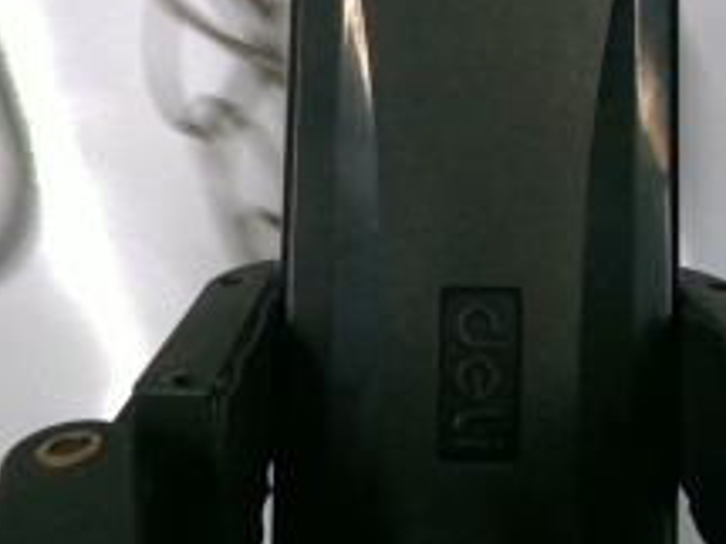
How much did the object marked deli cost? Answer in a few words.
Can't tell from the photo.

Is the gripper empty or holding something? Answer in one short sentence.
The gripper is holding something between its jaws.

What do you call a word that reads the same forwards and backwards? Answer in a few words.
A palindrome

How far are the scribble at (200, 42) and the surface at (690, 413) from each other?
about 9.1 centimetres

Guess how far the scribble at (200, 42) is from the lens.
about 11.9 centimetres

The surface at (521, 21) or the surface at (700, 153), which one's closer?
the surface at (521, 21)

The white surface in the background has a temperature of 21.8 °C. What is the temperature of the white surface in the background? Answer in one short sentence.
The white surface is at 21.8 °C.

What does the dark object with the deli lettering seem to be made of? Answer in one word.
Plastic

